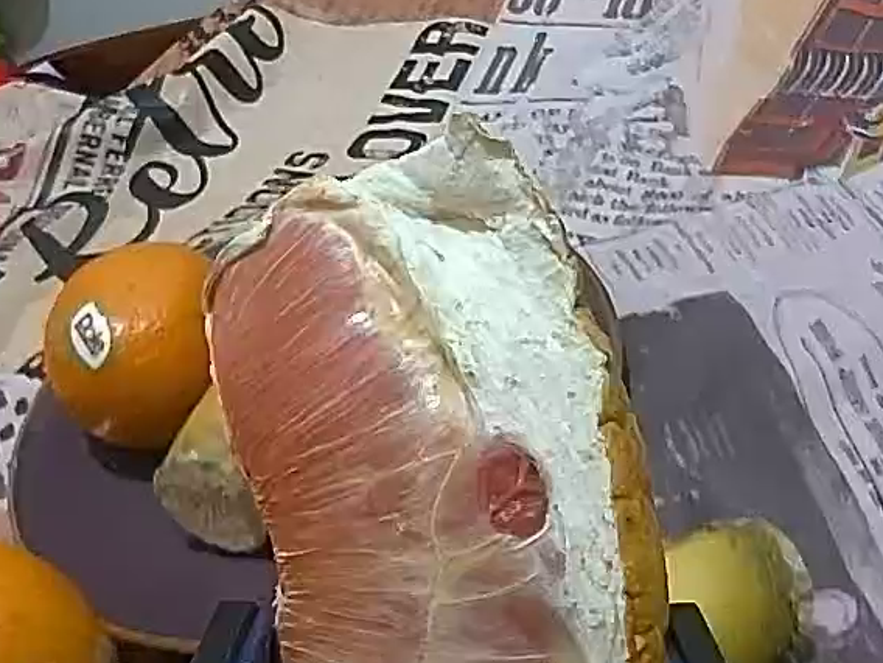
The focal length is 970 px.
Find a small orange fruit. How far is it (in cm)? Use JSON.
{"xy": [128, 344], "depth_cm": 26.8}
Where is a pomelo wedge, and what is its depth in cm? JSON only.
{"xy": [429, 422], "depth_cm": 10.2}
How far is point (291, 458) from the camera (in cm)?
11.3
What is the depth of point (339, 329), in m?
0.109
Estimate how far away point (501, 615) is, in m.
0.098
